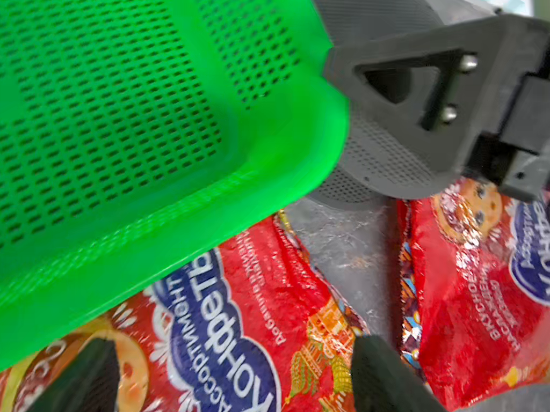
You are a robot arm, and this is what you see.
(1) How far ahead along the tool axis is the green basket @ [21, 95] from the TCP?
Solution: 171 millimetres
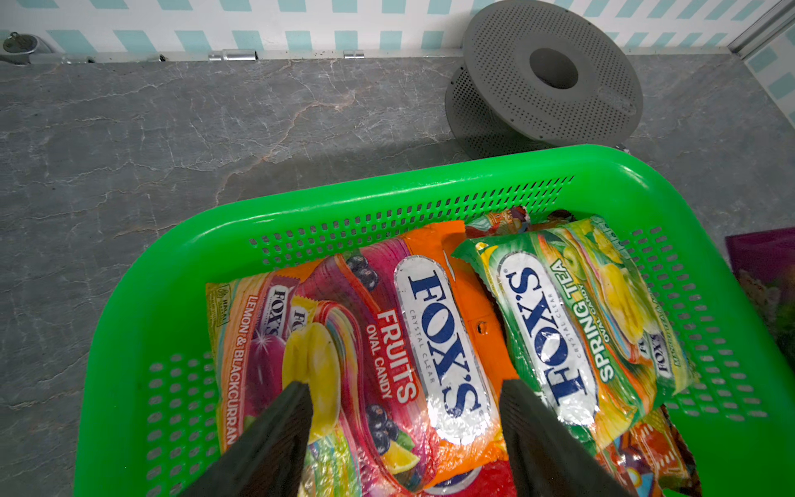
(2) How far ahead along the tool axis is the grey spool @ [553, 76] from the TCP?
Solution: 285 millimetres
